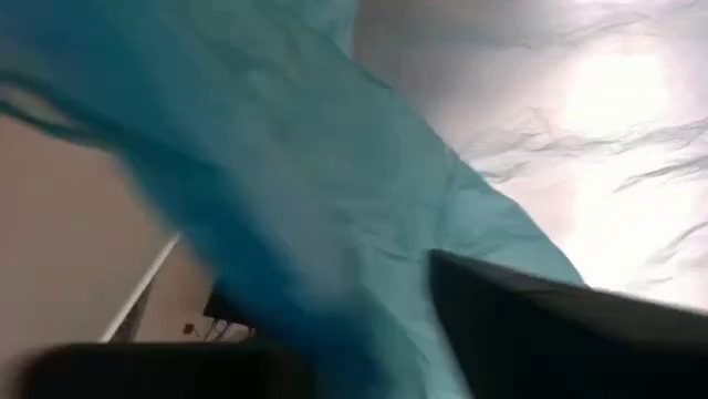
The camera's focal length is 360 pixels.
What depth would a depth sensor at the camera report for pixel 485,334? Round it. The range from the camera to pixel 485,334 is 7 centimetres.
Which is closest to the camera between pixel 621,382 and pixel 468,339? Between pixel 621,382 and pixel 468,339, the one more in the foreground is pixel 621,382.
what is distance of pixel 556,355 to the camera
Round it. From the lens, pixel 556,355 is about 5 centimetres away.
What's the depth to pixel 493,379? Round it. The camera is separated from pixel 493,379 by 7 centimetres.
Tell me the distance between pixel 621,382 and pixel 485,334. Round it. The straight-line distance between pixel 621,382 and pixel 485,334 is 3 centimetres.
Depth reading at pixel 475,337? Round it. The range from the camera to pixel 475,337 is 7 centimetres.
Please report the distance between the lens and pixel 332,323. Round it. The distance between the camera and pixel 332,323 comes out to 8 centimetres.
